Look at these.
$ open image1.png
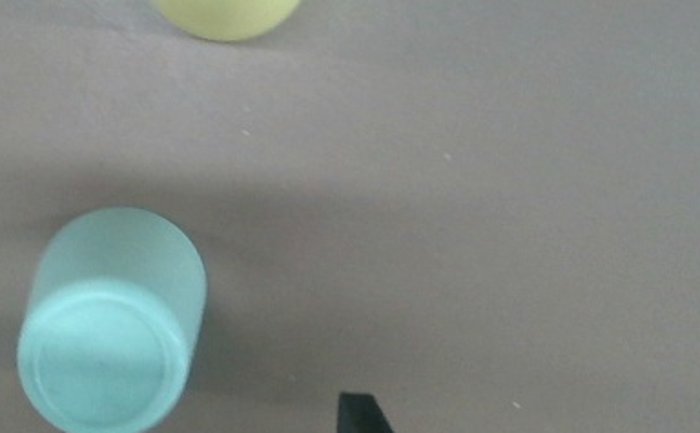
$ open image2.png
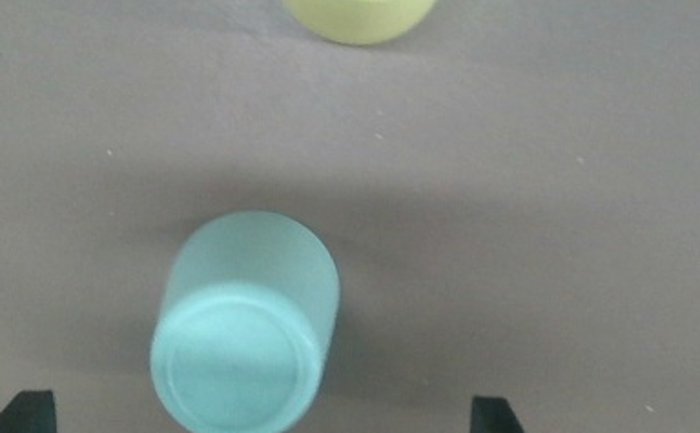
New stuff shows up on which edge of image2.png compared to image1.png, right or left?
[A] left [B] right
A
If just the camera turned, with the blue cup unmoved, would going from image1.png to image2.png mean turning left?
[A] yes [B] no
A
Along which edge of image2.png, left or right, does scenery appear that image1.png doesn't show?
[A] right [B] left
B
